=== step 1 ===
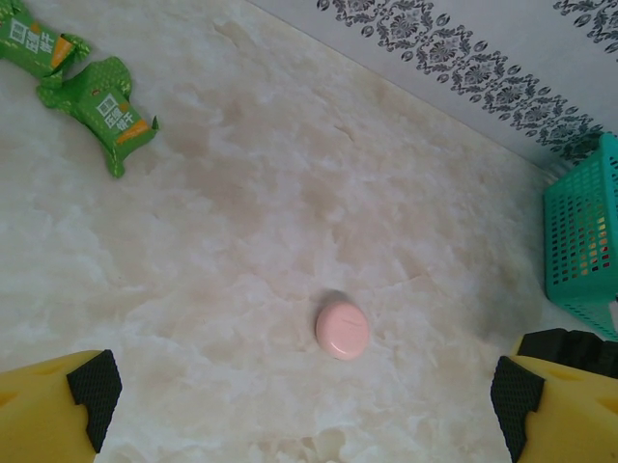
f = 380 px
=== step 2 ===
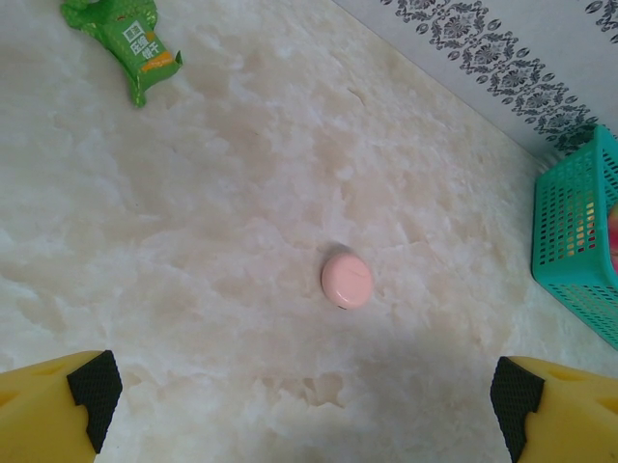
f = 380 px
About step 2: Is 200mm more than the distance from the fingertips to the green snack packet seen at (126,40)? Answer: no
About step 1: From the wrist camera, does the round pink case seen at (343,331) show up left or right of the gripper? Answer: Right for the round pink case seen at (343,331).
